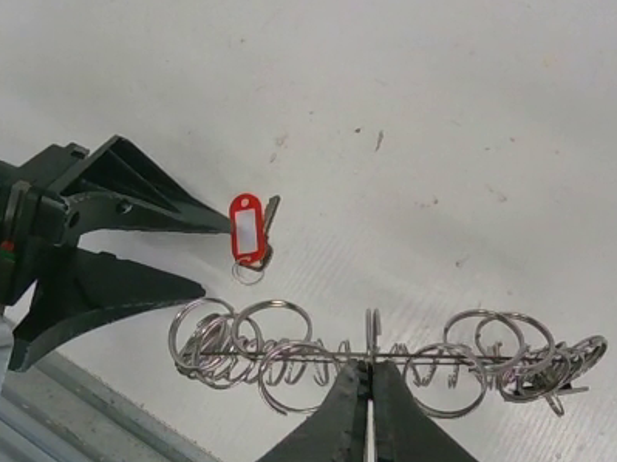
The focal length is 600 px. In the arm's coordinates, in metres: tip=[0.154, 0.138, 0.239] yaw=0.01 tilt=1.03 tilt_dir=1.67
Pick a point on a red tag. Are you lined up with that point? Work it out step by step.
Red tag: at (246, 207)
Spot straight below the gripper: (429, 380)
Offset right in the picture ≈ -0.121 m
Offset up in the picture ≈ 0.115 m
Picture right, in the arm's axes = (cos(yaw), sin(yaw)) = (cos(0.01), sin(0.01)) = (1.000, 0.010)
Picture up, in the arm's axes = (-sin(yaw), cos(yaw)) = (-0.010, 1.000)
Move = offset right × picture right + offset up × picture up = -0.121 × (1.000, 0.010) + 0.115 × (-0.010, 1.000) = (-0.122, 0.114) m
Goal = tip + move = (0.154, 0.138) + (-0.122, 0.114) = (0.032, 0.252) m
Length of the move = √((-0.122)² + 0.114²) = 0.167 m
Lined up (within 0.02 m)? 0.167 ≥ 0.02, so no
